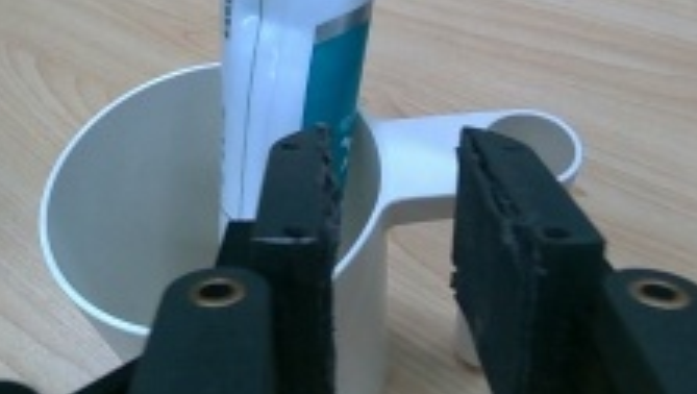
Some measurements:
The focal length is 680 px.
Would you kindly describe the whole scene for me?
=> A white, round container with a smaller open ring joined to its side stands on a light wood-grain surface. A white and teal tube or package is standing in the container. Two black gripper jaws reach into view from the bottom of the photo.
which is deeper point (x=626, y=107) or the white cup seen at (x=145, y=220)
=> point (x=626, y=107)
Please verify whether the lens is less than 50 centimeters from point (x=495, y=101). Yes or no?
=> yes
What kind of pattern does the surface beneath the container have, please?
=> A light wood grain.
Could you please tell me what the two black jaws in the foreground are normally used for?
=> They are normally used for gripping and holding objects.
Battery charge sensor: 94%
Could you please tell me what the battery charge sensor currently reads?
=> The battery charge sensor reads 94%.
